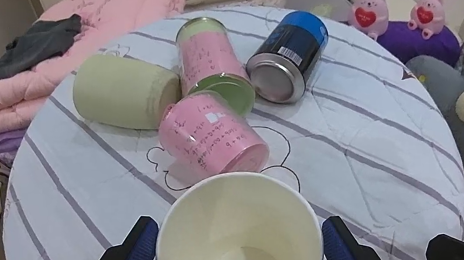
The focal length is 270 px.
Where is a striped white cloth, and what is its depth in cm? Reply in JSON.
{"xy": [366, 147], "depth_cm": 23.5}
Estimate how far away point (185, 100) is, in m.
0.204
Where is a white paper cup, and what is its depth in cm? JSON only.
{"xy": [240, 241], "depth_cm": 14.6}
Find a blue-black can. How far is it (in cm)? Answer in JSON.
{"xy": [279, 70], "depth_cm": 24.4}
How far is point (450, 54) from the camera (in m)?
0.603
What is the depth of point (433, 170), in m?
0.209
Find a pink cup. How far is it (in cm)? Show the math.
Pixel: (201, 131)
Opposite edges: (188, 165), (237, 114)
Apparent span = √((237 − 188)² + (165 − 114)²) = 71 px
True span ≈ 5.4 cm
Depth = focal length × true span ÷ apparent span = 270 × 5.4 ÷ 71 = 20.5 cm
